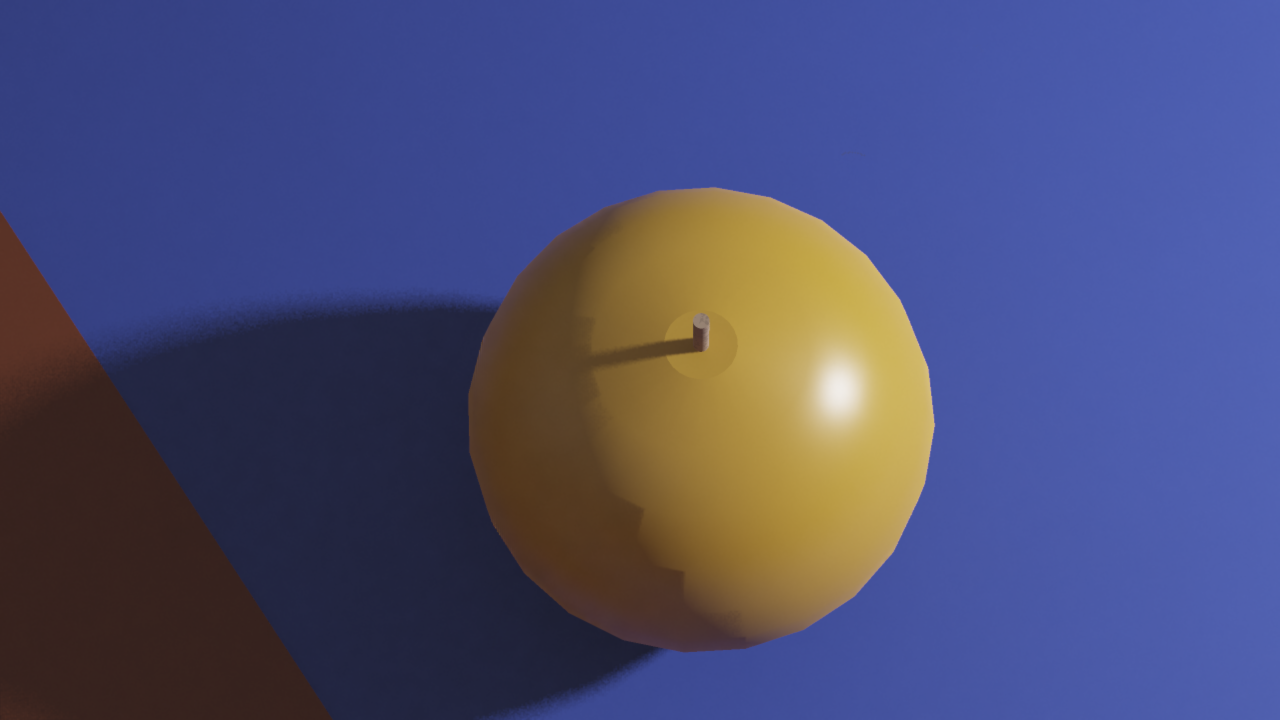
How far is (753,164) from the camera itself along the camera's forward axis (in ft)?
1.307

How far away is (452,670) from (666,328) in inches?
3.68

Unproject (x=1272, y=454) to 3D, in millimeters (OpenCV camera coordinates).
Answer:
(122, 18, 374)

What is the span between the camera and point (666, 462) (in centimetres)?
30.3

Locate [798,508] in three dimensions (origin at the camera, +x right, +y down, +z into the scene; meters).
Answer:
(0.025, 0.023, 0.306)

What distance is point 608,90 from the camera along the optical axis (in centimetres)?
40.5

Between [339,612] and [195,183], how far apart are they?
3.79 inches

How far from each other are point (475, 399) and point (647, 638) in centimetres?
5.0

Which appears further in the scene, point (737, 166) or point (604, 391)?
point (737, 166)

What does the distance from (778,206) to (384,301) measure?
0.318 feet

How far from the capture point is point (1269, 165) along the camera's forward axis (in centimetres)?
39.5

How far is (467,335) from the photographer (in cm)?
38.7

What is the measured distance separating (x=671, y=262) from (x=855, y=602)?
0.089 meters

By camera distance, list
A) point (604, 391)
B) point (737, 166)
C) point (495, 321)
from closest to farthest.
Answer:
point (604, 391), point (495, 321), point (737, 166)

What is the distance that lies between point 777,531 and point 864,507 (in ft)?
0.053

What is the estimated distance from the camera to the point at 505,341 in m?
0.322

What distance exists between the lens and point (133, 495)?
37.7cm

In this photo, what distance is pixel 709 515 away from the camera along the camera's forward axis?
0.996 feet

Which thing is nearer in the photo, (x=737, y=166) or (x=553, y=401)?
(x=553, y=401)

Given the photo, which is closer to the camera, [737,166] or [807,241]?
[807,241]

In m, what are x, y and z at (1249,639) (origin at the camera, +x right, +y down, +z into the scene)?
(0.113, 0.052, 0.362)

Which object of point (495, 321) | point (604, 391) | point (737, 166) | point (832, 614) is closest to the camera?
point (604, 391)

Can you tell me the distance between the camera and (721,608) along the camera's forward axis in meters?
0.314
